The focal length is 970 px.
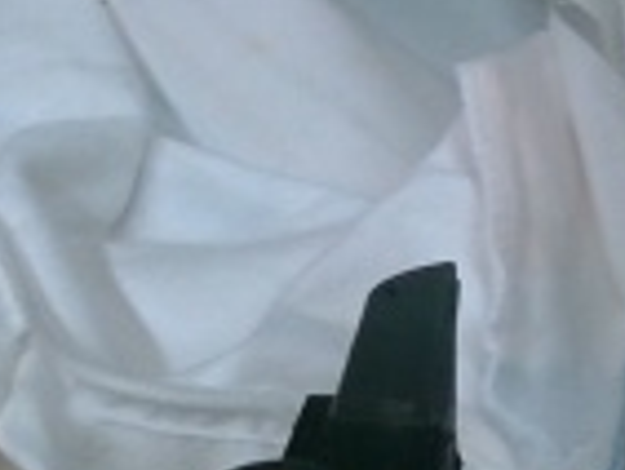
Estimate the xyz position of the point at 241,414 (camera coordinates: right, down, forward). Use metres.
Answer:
(-0.011, 0.030, 0.166)

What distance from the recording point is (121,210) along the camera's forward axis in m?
0.252

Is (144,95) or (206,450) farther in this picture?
(144,95)

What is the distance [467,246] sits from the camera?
0.216 meters

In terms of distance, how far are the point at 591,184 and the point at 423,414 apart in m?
0.159

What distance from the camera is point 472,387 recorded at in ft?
0.645

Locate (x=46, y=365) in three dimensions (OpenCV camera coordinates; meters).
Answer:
(-0.045, 0.023, 0.175)

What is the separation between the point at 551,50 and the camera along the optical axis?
0.255 meters

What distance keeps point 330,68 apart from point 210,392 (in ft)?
0.557

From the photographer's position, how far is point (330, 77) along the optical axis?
12.23 inches

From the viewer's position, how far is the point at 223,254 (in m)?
0.229

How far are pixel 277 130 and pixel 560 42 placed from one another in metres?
0.092

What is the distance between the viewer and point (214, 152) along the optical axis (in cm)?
27.2

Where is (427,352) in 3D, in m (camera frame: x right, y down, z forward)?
(0.010, 0.010, 0.085)

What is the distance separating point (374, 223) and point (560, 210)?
4.6cm

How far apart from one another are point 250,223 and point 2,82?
0.285 feet

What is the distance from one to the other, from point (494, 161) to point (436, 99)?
81 millimetres

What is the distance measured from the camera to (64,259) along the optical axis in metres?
0.197

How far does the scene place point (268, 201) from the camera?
25.3 cm
